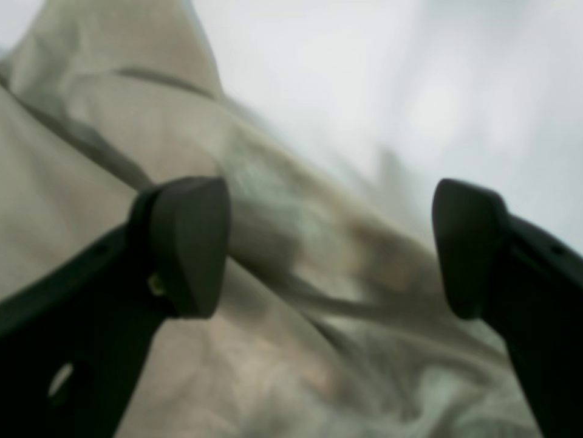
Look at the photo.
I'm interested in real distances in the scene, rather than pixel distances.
Determine the distance from the spot at x=238, y=67 to the spot at x=201, y=204. A rough figure will do. 10 centimetres
Say which is more distant from the camera: the spot at x=238, y=67 or the spot at x=201, y=204. the spot at x=238, y=67
How far from the camera would you say the spot at x=582, y=75 is? A rough figure will do. 12 centimetres
